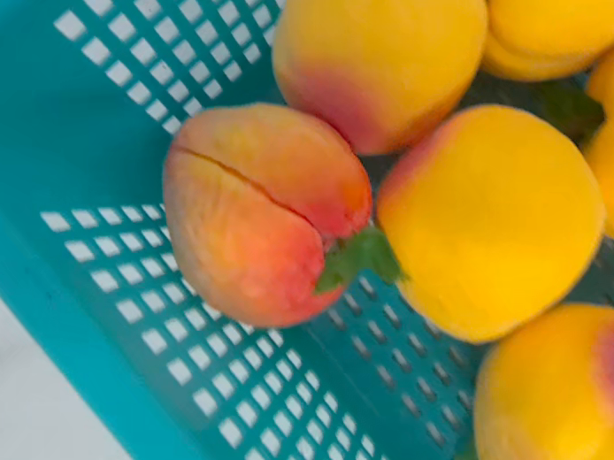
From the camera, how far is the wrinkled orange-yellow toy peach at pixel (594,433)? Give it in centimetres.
approx. 18.2 cm
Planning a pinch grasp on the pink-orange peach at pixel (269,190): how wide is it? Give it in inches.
approx. 2.6 in
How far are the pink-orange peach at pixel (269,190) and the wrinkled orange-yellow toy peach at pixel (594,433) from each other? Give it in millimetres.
approx. 121 mm
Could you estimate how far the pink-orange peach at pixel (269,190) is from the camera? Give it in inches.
approx. 7.1 in
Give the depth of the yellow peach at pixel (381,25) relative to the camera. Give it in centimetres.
approx. 18.8 cm
